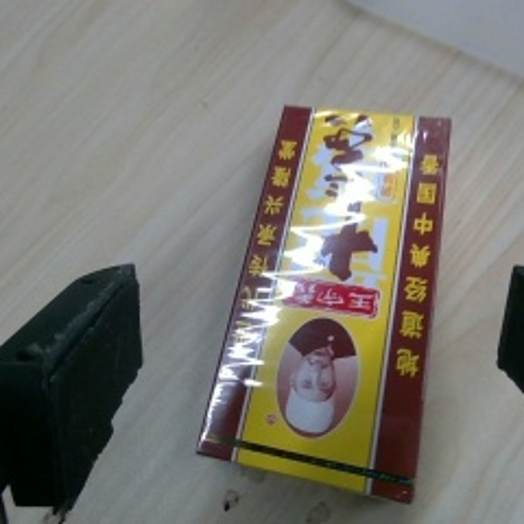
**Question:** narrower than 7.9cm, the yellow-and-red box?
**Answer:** Yes

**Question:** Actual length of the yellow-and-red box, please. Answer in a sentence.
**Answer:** I make the yellow-and-red box about 12cm.

